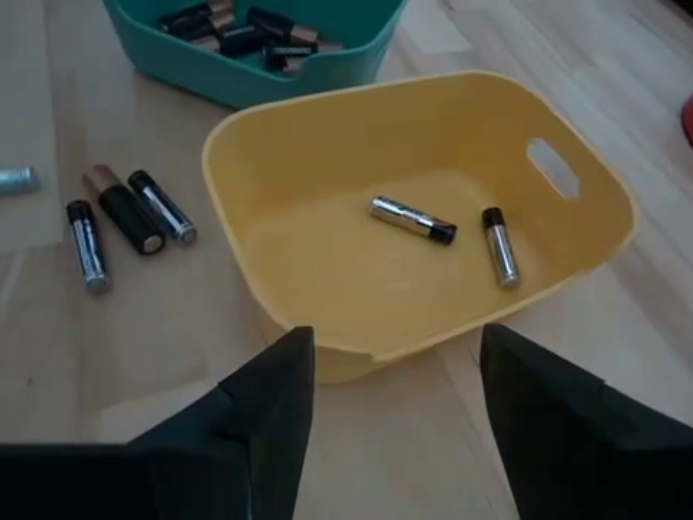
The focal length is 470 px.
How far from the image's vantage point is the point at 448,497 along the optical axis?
17.0 centimetres

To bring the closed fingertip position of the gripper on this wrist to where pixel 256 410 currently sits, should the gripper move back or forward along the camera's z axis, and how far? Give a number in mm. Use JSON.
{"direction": "back", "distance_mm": 42}

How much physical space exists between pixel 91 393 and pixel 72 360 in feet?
0.052

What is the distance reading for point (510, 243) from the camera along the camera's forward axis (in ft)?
0.773

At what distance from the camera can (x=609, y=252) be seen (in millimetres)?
176

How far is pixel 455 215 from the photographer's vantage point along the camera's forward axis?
0.788 ft

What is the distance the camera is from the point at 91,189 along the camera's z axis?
0.718ft

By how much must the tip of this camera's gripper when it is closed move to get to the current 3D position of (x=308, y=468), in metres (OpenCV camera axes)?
(-0.024, 0.056, 0.059)

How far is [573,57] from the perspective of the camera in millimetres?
356

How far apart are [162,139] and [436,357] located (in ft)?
0.576

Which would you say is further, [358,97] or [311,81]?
[311,81]

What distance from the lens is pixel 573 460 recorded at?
0.066 metres

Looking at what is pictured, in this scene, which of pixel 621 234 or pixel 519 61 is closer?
pixel 621 234

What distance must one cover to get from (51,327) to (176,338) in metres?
0.048

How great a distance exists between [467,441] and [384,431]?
0.033 metres

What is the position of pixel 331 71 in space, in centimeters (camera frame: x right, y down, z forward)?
(-0.7, -9.2, 22.9)

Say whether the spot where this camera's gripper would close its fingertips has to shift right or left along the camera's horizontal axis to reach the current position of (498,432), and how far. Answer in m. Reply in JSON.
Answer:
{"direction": "right", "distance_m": 0.019}

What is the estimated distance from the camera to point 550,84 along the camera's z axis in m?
0.331

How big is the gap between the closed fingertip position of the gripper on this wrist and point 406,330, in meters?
0.092

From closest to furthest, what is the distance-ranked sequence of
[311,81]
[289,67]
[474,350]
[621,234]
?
[621,234] < [474,350] < [311,81] < [289,67]

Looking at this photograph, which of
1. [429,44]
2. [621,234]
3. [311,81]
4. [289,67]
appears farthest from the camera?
[429,44]

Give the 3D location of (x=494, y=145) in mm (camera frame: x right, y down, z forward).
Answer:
(74, -57, 234)

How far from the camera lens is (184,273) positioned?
20.3cm

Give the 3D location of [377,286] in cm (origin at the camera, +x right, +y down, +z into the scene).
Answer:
(1.4, 1.2, 21.0)

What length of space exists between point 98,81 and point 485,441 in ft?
0.884

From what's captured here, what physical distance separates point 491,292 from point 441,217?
0.046 metres
